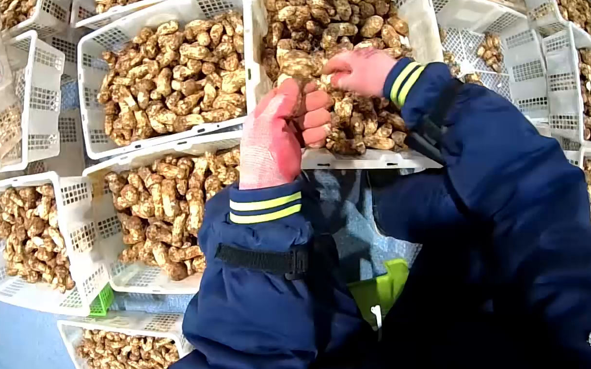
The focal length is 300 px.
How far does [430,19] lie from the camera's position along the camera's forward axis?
45.4cm

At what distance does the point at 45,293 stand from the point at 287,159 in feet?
2.413

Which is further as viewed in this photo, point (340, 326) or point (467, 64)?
point (467, 64)

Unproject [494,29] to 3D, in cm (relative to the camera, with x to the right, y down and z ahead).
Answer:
(68.6, -52.6, 73.7)

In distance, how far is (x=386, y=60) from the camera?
0.353 metres

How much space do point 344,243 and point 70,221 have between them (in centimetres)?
70.9

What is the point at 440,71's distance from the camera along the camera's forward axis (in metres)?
0.303

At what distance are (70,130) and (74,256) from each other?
1.449 feet

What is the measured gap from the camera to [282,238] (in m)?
0.264

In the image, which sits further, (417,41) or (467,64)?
(467,64)

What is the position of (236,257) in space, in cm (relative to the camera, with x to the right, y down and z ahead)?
(-5.6, 7.0, 27.5)

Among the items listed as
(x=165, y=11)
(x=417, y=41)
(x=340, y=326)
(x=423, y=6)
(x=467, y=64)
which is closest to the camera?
(x=340, y=326)

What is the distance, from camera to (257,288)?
260 millimetres

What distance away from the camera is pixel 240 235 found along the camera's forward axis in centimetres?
25.8

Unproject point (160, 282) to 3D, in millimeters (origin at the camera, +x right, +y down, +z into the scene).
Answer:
(-340, 248, 674)

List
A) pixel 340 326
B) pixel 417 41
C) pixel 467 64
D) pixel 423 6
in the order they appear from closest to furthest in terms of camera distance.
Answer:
pixel 340 326 < pixel 423 6 < pixel 417 41 < pixel 467 64

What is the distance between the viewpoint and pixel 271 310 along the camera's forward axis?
0.843 ft

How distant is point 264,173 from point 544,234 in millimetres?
280

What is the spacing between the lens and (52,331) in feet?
2.642

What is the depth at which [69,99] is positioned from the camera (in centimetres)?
73.9

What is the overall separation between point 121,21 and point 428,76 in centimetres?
69.5

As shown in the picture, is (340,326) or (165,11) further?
(165,11)

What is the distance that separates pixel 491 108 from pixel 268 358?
345 mm
